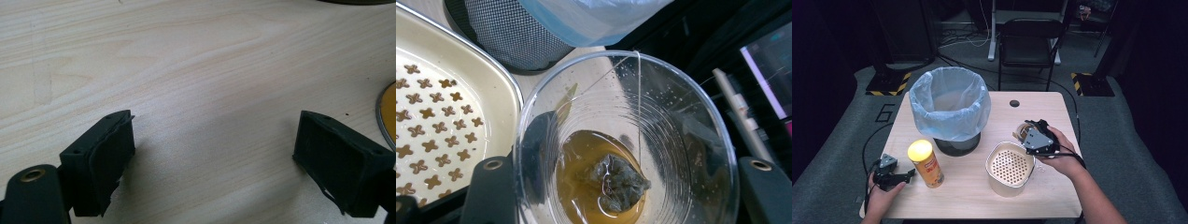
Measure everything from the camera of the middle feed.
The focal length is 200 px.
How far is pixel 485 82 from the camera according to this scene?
14.7cm

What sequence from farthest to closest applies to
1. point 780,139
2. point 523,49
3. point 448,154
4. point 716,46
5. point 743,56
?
point 716,46 → point 743,56 → point 780,139 → point 523,49 → point 448,154

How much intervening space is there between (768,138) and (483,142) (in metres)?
1.843

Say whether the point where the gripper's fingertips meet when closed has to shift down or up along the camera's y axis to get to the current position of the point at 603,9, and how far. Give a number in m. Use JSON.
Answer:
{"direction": "up", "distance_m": 0.104}

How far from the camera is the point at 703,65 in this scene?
6.543ft

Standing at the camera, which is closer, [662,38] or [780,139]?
[780,139]

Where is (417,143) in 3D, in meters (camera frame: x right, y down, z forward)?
(-0.101, 0.018, 0.116)

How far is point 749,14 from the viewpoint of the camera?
5.649 feet

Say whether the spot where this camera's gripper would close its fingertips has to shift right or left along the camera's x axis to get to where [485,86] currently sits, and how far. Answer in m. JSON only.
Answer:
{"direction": "left", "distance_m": 0.087}

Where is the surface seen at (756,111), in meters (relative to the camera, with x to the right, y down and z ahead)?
(1.182, -0.002, 1.465)

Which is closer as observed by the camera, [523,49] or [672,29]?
[523,49]

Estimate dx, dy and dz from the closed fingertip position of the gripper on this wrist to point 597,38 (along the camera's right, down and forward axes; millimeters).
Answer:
(-3, -93, 128)

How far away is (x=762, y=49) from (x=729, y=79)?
370 mm

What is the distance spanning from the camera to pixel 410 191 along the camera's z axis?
0.106 metres

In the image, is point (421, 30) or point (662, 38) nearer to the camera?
point (421, 30)

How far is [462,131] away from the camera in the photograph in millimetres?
135

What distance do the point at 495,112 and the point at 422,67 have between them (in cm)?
5.3

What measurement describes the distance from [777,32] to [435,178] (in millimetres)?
2072

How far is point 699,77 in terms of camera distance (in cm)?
203.4

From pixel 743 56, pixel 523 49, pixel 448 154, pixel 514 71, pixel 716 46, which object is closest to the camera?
pixel 448 154

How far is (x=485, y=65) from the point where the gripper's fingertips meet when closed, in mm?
99

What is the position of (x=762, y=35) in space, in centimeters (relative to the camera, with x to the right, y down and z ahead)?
(133.2, -59.9, 158.9)

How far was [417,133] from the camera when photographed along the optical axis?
118 millimetres

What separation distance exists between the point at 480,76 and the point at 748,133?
167.0cm

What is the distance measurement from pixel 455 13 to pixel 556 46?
133 mm

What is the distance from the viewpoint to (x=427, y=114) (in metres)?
0.125

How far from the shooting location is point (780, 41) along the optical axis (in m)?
1.455
